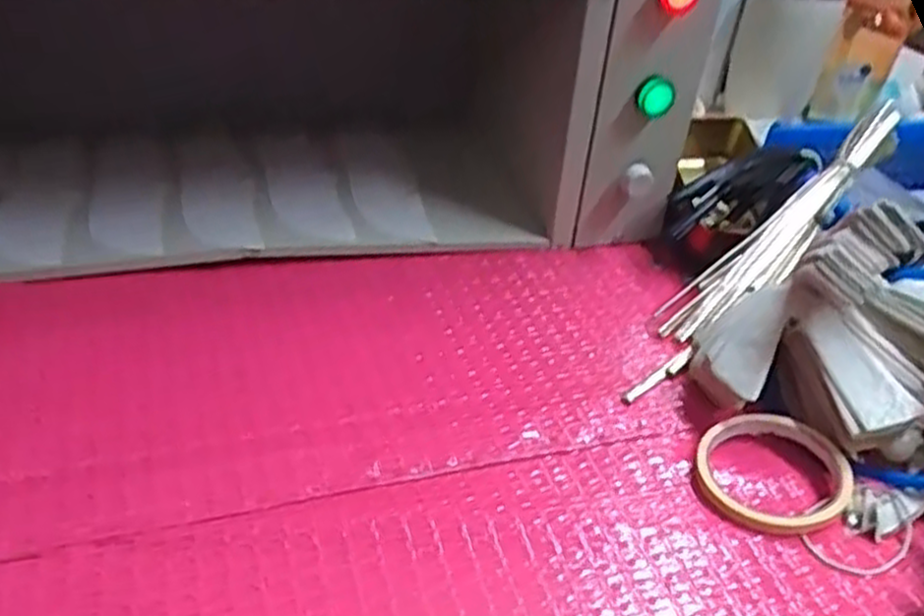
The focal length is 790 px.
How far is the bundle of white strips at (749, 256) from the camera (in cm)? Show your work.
Endpoints: (622, 397), (896, 141)
Actual size ≈ 29.3 cm
Size in pixels = √((896 − 622)² + (397 − 141)²) = 375 px
Depth = focal length × actual size ÷ size in pixels = 790 × 29.3 ÷ 375 = 61.7 cm
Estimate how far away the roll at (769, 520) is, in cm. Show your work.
Endpoints: (693, 476), (854, 477)
Actual size ≈ 10.1 cm
Size in pixels = √((854 − 693)² + (477 − 476)²) = 161 px
Depth = focal length × actual size ÷ size in pixels = 790 × 10.1 ÷ 161 = 49.6 cm
